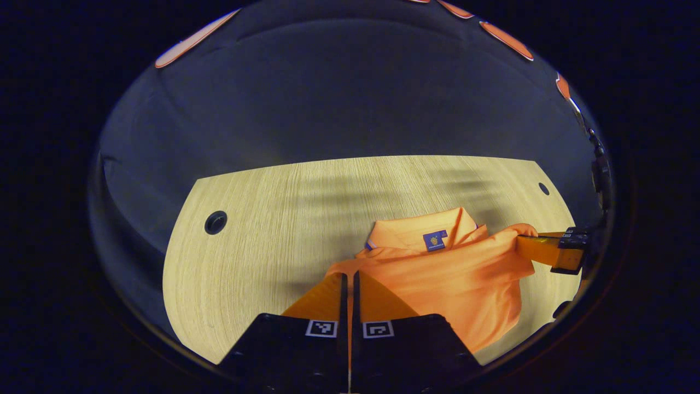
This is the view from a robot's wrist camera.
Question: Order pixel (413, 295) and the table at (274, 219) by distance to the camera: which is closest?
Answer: pixel (413, 295)

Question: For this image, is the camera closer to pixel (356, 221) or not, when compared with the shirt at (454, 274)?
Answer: nope

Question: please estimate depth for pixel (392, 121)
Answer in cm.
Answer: 30.9 centimeters

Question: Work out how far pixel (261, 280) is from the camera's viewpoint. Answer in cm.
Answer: 20.8 centimeters

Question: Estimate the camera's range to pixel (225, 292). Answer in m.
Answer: 0.186 meters

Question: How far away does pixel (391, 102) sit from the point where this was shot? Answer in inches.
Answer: 10.6 inches

